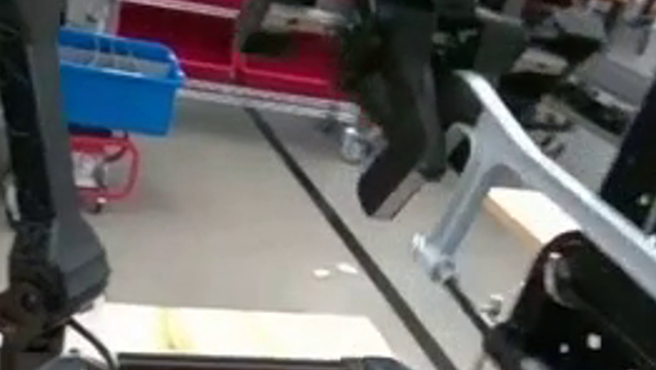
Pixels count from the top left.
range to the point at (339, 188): 348.1 cm
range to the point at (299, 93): 380.9 cm
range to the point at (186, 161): 337.9 cm
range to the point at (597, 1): 393.1 cm
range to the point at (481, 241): 338.2 cm
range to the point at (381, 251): 306.1 cm
